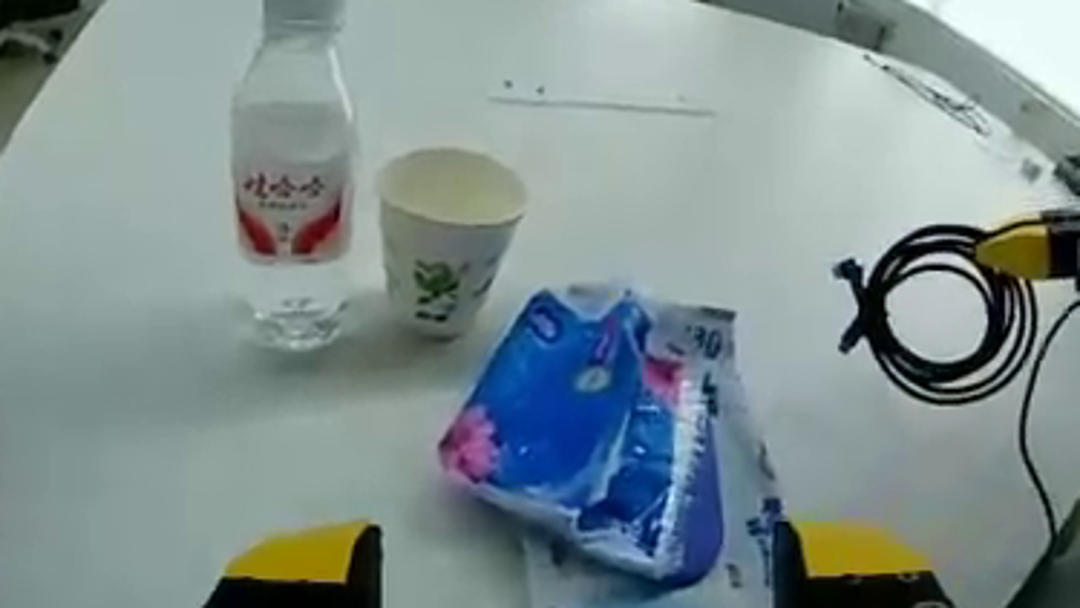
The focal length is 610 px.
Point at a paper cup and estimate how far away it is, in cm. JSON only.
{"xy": [444, 231], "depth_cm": 26.2}
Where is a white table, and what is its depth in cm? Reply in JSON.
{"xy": [70, 416], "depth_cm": 19.9}
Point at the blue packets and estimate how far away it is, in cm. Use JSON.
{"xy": [612, 442], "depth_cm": 24.6}
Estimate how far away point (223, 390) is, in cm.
24.4
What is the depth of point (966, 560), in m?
0.275
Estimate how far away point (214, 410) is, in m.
0.235
